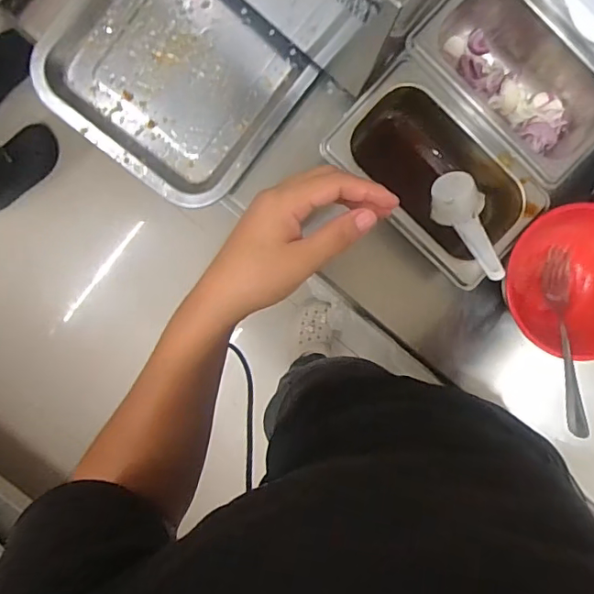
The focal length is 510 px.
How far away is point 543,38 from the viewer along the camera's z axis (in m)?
0.451

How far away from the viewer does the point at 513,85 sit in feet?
1.505

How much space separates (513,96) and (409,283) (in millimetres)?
366

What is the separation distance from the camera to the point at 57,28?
45.5 centimetres

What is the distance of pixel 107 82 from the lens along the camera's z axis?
460 mm

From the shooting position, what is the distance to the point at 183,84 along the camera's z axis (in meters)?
0.465

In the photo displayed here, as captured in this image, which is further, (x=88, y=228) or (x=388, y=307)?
(x=88, y=228)

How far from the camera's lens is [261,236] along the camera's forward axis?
30.7 cm

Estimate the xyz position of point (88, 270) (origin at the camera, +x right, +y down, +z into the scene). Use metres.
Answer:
(-0.636, -0.080, 1.563)

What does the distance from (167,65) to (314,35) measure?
0.447 ft

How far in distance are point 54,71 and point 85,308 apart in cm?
126.8

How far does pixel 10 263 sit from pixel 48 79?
1.072 meters

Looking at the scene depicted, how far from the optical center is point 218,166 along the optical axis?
47.0 cm

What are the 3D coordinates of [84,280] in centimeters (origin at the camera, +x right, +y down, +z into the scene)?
(-65.4, -4.9, 158.0)

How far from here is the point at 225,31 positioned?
0.465 meters

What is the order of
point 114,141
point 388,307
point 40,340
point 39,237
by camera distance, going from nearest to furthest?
1. point 114,141
2. point 388,307
3. point 39,237
4. point 40,340

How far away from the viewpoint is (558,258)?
471 mm

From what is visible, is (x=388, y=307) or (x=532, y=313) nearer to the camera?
(x=532, y=313)

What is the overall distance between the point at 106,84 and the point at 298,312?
2.603 ft

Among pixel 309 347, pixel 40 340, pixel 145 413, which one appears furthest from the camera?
pixel 40 340

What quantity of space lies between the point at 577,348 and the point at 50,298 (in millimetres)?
1439

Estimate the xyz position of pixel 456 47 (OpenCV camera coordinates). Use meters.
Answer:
(0.143, -0.224, 0.460)

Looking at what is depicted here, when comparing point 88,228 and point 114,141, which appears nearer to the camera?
point 114,141
